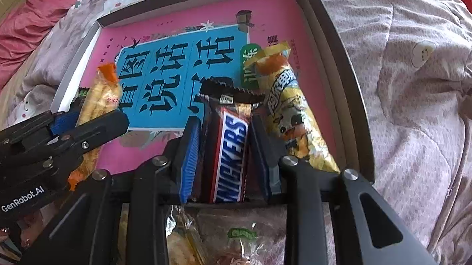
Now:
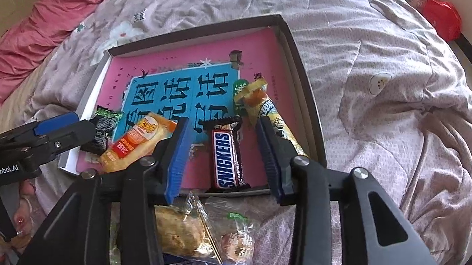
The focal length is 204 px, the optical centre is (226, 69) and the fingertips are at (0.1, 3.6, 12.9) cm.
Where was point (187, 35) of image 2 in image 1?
out of view
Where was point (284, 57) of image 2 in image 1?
[304, 18]
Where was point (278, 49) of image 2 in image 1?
[297, 9]
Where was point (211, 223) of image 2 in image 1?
[204, 244]
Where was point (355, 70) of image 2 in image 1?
[394, 36]
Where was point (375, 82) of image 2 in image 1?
[418, 52]
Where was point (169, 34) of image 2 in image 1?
out of view
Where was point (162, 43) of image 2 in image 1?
[158, 6]
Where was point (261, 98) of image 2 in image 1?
[279, 65]
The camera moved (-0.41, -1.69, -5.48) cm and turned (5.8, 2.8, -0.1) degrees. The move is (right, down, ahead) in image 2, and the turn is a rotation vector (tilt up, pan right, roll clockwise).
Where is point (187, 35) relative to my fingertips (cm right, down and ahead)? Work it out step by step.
Same point in image 1: out of view, so can't triangulate
Depth by eye: about 30.5 cm
Right of the camera = (x - centre x) * depth / focal length = (187 - 226) * 30.5 / 204 = -5.8 cm
Down from the camera = (y - centre y) * depth / focal length = (35 - 69) * 30.5 / 204 = -5.1 cm
From the fingertips = (right, down, depth) - fingertips = (-5.8, -5.1, 30.5) - (0.1, 3.6, 12.9) = (-5.9, -8.7, 17.6) cm
Would the fingertips close on that exact spot? no
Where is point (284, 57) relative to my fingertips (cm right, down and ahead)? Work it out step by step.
Same point in image 1: (304, 18)
Lens distortion: too large to triangulate
Depth by eye: about 24.8 cm
Right of the camera: about 7.3 cm
Down from the camera: about -1.6 cm
From the fingertips = (right, down, depth) - fingertips = (7.3, -1.6, 24.8) - (0.1, 3.6, 12.9) = (7.2, -5.2, 11.9) cm
Would the fingertips close on that exact spot? no
